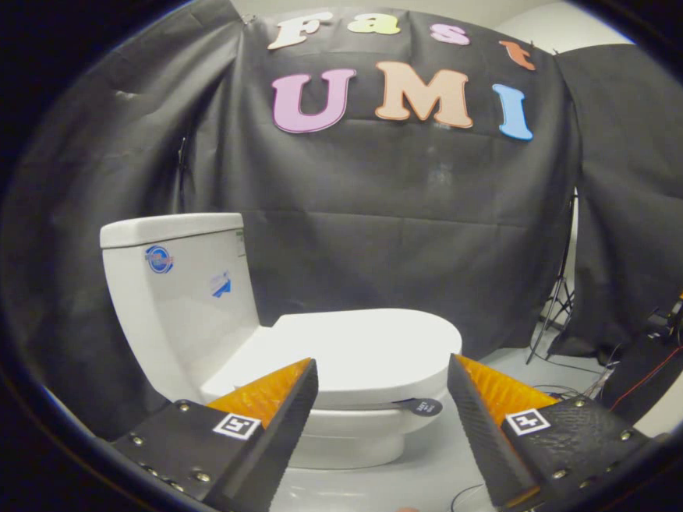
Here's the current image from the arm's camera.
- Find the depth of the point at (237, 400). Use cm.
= 9
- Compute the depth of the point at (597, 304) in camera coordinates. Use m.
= 0.70
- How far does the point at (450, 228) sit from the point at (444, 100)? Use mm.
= 542
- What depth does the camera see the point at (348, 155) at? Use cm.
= 78
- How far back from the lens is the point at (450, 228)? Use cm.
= 77
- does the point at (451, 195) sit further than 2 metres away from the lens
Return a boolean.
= false
